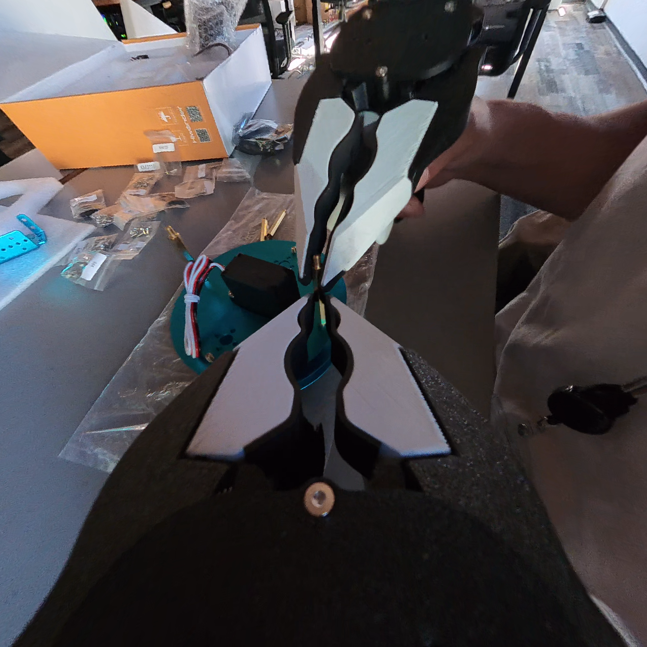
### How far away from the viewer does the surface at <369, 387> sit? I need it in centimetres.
8.1

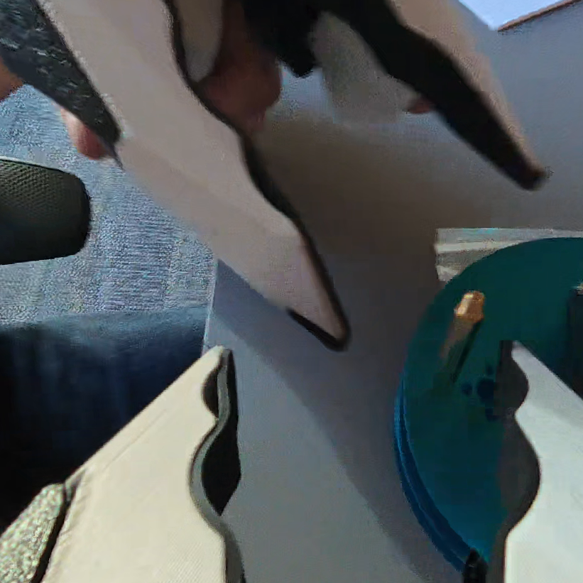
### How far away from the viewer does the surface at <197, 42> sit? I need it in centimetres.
18.9

